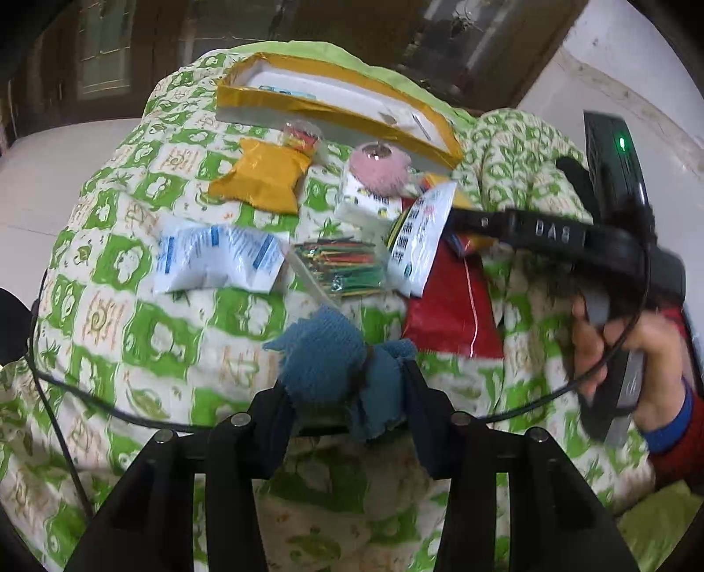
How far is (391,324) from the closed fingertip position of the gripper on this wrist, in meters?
0.06

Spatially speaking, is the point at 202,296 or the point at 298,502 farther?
the point at 202,296

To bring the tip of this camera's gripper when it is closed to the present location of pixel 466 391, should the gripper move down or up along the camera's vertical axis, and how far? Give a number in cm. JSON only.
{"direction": "down", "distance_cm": 2.9}

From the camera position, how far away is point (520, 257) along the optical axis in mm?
233

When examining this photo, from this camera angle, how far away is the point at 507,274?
9.17 inches

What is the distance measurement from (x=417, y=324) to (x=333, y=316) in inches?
3.22

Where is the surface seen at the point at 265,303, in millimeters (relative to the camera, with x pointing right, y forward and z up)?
(-51, 155, -4)

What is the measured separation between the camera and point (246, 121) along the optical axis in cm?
22.6

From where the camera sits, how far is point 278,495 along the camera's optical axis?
0.289ft

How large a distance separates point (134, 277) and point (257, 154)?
0.399 ft

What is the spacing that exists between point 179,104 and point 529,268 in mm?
444

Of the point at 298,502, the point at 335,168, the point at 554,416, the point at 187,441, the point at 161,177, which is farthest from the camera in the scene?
the point at 335,168

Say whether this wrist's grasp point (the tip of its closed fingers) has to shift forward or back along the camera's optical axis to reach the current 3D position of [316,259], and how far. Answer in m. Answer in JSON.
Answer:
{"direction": "forward", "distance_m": 0.031}

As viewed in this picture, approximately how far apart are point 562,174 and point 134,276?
0.50 meters

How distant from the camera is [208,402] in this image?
0.11m

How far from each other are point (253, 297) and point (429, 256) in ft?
0.37

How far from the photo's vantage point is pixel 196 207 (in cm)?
16.5

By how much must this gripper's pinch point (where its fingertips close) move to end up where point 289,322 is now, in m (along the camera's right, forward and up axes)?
(-0.035, 0.022, 0.020)

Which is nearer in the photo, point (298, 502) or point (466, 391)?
point (298, 502)

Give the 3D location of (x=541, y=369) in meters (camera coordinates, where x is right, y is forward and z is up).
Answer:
(0.144, 0.162, -0.056)

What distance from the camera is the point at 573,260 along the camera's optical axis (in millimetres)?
104

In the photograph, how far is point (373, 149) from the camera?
0.20m

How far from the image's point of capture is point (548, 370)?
0.510ft

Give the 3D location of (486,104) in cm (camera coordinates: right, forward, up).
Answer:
(59.7, 85.8, 84.3)

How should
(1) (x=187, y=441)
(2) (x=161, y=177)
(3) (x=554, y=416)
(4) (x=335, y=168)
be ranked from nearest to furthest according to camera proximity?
(1) (x=187, y=441), (3) (x=554, y=416), (2) (x=161, y=177), (4) (x=335, y=168)

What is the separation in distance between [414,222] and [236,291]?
12.3cm

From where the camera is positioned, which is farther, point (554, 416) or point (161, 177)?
point (161, 177)
